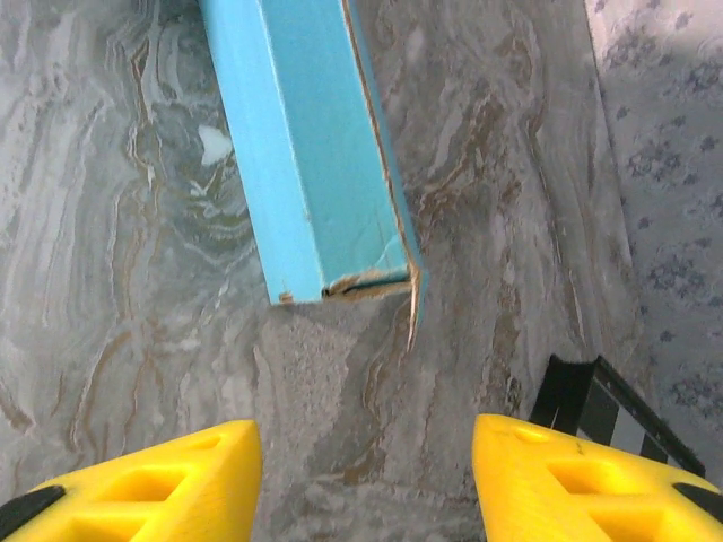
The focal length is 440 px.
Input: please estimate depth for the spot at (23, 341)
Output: 7.1 in
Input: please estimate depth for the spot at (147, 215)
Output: 8.4 in
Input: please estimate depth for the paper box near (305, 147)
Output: 4.6 in
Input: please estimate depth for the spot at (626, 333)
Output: 16.8 in
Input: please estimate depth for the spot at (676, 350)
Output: 17.1 in
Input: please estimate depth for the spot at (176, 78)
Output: 9.0 in
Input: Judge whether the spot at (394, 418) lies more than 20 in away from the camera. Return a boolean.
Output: False
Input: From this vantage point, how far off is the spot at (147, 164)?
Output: 8.5 in
